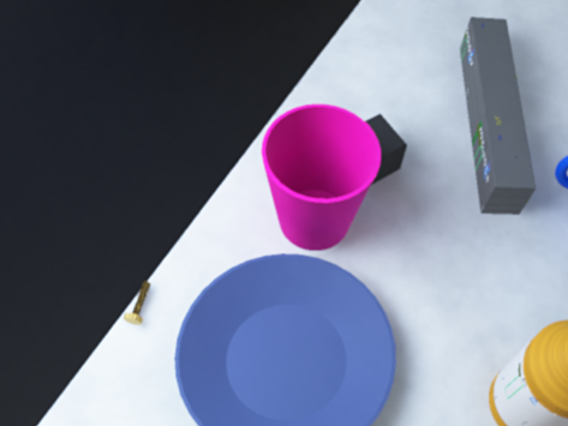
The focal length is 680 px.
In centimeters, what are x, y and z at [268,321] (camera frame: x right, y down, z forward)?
(-1.2, 8.5, 53.8)

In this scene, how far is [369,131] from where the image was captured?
509mm

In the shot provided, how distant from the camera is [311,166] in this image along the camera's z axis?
22.57 inches

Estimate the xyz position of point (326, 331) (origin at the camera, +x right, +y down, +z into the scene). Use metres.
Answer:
(0.033, 0.094, 0.533)

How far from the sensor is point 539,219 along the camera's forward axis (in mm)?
592

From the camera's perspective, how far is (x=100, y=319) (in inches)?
51.42

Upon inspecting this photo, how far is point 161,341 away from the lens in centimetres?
53.3

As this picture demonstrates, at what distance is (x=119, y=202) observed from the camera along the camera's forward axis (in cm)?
143.2

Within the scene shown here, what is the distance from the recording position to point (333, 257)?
0.570 metres

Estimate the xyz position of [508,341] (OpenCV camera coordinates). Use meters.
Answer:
(0.182, 0.104, 0.534)

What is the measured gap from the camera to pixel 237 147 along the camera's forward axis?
150.5cm

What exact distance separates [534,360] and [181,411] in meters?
0.256

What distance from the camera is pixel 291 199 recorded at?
0.489 metres
